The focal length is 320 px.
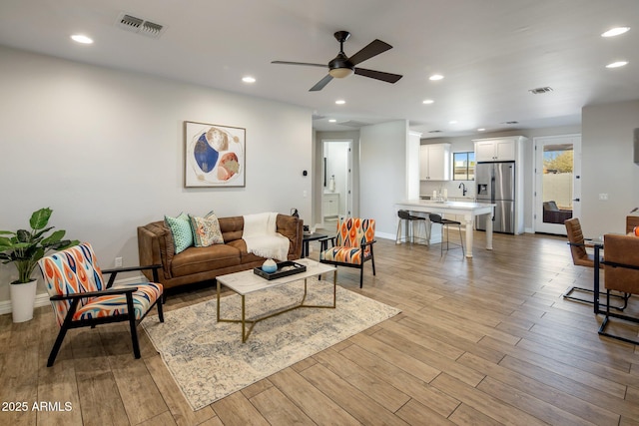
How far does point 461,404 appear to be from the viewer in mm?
1961

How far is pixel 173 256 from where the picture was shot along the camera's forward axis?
3.69 m

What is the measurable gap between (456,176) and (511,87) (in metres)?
5.30

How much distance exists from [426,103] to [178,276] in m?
4.78

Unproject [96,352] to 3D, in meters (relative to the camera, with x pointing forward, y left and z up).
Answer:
(2.52, 1.77, -1.11)

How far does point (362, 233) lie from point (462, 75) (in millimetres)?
2452

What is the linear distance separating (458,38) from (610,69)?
2312mm

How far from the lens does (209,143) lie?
4652mm

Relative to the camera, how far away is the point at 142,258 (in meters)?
3.92

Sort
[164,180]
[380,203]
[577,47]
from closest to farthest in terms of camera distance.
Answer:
[577,47], [164,180], [380,203]

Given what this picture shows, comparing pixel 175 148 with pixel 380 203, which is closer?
pixel 175 148

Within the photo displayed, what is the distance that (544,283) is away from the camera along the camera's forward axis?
4.27m

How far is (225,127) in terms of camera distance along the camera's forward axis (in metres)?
4.81

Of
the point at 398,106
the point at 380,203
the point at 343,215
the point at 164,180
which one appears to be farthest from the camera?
the point at 343,215

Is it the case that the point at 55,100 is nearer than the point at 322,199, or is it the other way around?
the point at 55,100

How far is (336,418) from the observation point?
72.7 inches

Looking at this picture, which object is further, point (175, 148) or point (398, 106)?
point (398, 106)

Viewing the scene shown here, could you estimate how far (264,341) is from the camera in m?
2.71

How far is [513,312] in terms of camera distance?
3311 mm

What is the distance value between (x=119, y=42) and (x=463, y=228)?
8.42m

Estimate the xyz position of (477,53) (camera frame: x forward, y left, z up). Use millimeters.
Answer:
(3396, -1688, 1704)

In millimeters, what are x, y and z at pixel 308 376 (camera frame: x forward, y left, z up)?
(2240, 81, -1152)

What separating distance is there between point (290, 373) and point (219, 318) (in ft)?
3.64
